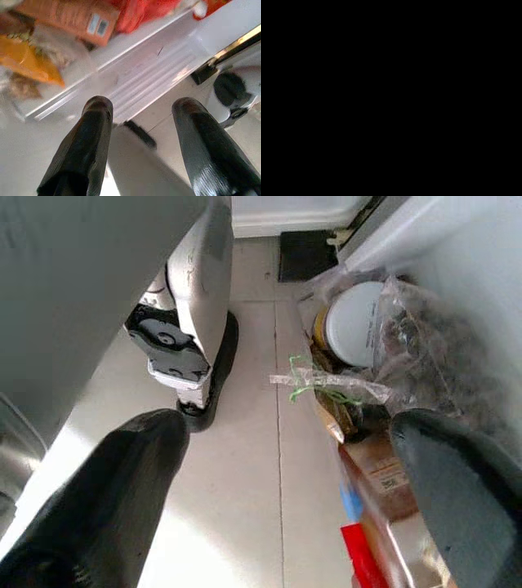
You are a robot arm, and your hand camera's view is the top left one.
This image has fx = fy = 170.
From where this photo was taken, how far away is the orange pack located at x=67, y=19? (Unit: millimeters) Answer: 202 millimeters
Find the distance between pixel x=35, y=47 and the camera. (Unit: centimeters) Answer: 20.0 centimeters
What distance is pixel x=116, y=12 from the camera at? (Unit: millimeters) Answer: 227 millimeters
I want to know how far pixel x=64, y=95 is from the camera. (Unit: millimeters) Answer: 249 millimeters
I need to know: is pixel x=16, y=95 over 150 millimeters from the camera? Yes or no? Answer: yes
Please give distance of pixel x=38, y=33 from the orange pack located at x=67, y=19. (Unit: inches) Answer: 1.5 inches
